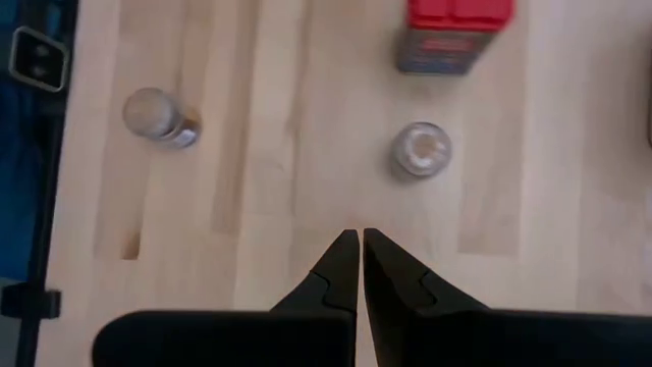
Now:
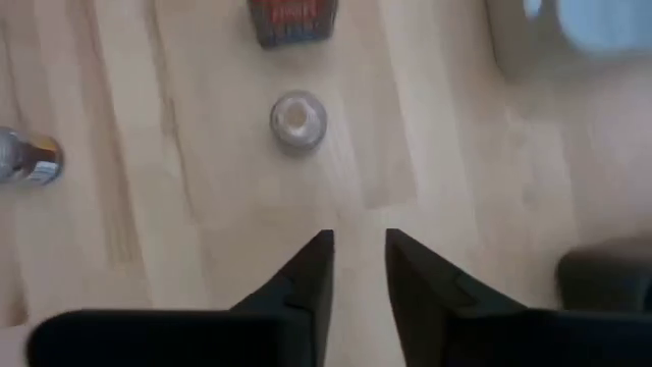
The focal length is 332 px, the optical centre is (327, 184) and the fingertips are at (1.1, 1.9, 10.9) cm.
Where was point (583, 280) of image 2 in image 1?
out of view
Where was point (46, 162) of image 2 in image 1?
[189, 131]
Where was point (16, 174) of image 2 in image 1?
[166, 136]
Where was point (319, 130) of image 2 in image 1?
[440, 165]
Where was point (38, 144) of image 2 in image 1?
[187, 114]
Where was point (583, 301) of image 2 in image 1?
out of view
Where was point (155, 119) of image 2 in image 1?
[283, 114]
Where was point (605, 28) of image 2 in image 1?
out of view
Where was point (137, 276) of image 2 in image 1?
[229, 248]
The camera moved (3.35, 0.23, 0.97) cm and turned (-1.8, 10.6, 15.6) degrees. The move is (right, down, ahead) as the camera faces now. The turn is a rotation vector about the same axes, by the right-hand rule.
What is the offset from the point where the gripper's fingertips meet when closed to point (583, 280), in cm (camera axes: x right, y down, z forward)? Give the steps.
Same point in image 1: out of view, so can't triangulate
Depth ≈ 26.2 cm
Right of the camera ≈ 20.5 cm
Down from the camera ≈ 7.7 cm
Offset = (right, down, depth) − fingertips = (20.5, 7.7, 26.2) − (1.1, 1.9, 10.9) = (19.4, 5.8, 15.3) cm
If I closed now, would that point be between the fingertips? no
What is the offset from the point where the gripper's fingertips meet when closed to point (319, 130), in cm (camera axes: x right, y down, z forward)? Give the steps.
Same point in image 1: (440, 165)
Lens distortion: small
With the camera's turn undone = (440, 165) rotated by (1.8, -10.6, -15.6) degrees = (366, 135)
Parallax in x = 366 − 319 = 47 px
Pixels from centre = 366 − 327 = 39 px
Depth = (focal length × move right − pixels from centre × move ahead) / parallax = (332 × 3.35 − 39 × 0.97) / 47 = (1112.2 − 37.83) / 47 = 1074.37 / 47 = 22.9 cm
Right of the camera = (x − centre x) × depth / focal length = (319 − 327) × 22.9 / 332 = -0.6 cm
Down from the camera = (y − centre y) × depth / focal length = (130 − 184) × 22.9 / 332 = -3.7 cm
Offset = (right, down, depth) − fingertips = (-0.6, -3.7, 22.9) − (1.1, 1.9, 10.9) = (-1.7, -5.6, 12.0) cm
If I closed now, would that point be between the fingertips? no
